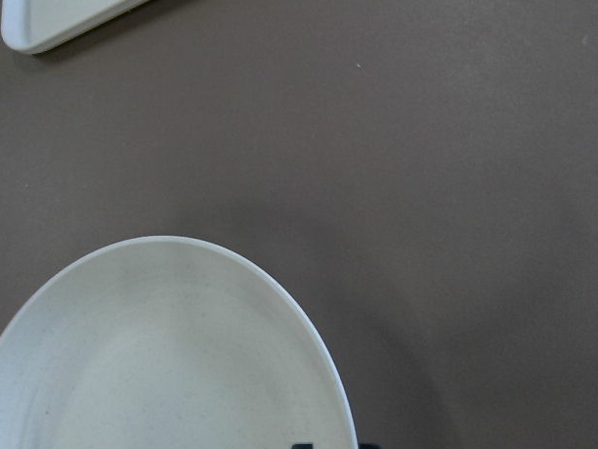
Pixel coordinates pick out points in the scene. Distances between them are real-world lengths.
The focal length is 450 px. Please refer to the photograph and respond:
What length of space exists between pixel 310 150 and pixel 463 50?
88mm

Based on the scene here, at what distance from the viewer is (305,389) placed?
0.19 meters

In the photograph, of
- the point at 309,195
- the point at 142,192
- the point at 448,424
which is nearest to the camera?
the point at 448,424

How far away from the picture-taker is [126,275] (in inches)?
8.80

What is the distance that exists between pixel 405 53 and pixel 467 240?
0.10 meters

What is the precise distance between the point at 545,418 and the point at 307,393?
9.1cm

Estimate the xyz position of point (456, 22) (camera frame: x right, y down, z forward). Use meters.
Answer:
(0.078, -0.101, 0.225)

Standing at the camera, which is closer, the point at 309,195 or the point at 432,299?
the point at 432,299

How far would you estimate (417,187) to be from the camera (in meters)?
0.21

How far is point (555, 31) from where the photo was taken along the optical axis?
20.7 centimetres

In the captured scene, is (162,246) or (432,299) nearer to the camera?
(432,299)

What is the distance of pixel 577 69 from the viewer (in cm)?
19.9

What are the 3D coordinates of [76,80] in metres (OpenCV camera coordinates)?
(-0.151, -0.097, 0.305)

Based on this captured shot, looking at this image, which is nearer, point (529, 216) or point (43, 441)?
point (529, 216)

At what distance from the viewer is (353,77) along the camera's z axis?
0.772 ft

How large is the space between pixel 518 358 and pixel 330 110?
144mm

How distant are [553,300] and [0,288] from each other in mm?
302

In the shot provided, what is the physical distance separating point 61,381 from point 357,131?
7.81 inches

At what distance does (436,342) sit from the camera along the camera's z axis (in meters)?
0.19

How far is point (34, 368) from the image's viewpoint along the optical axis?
0.753 ft

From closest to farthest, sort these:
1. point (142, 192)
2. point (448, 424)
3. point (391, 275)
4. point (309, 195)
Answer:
1. point (448, 424)
2. point (391, 275)
3. point (309, 195)
4. point (142, 192)

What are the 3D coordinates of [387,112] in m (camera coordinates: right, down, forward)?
(0.044, -0.055, 0.224)

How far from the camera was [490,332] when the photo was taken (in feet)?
0.60
